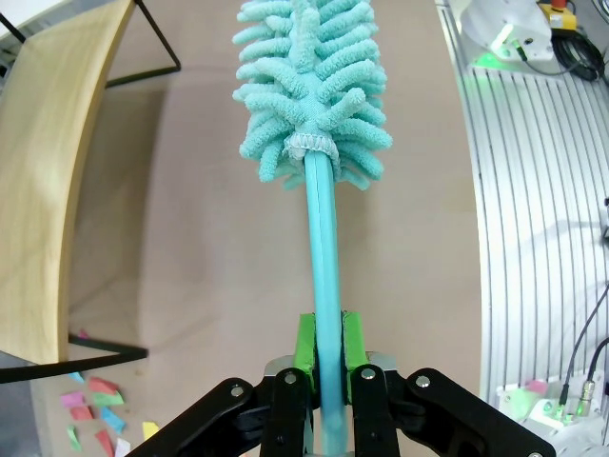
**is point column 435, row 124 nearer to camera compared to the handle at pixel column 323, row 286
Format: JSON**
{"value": false}

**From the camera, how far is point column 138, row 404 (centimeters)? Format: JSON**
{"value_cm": 36.2}

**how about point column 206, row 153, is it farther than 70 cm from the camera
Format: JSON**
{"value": false}

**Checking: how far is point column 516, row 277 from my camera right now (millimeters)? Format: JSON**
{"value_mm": 493}

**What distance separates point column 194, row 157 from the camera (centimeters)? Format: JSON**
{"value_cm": 41.9}

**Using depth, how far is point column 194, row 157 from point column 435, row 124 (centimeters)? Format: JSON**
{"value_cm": 31.0}

